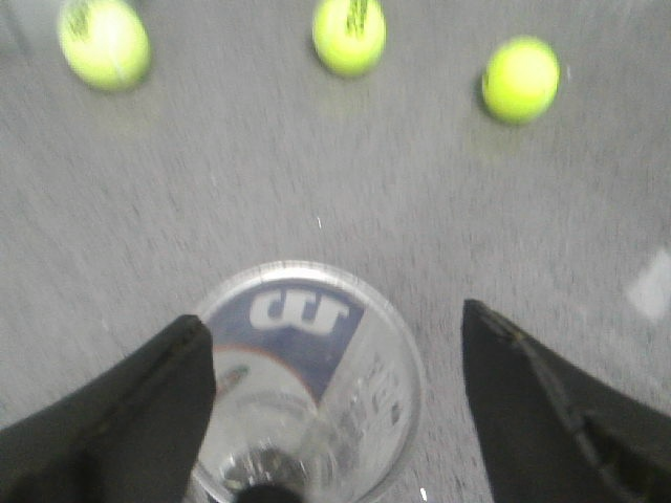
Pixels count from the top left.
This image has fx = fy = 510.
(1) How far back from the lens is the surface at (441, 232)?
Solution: 0.424 meters
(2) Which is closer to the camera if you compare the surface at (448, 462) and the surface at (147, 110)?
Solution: the surface at (448, 462)
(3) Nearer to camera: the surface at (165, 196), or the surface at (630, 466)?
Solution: the surface at (630, 466)
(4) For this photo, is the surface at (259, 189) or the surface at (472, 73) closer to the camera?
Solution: the surface at (259, 189)
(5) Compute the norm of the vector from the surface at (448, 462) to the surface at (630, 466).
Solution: 0.300 meters
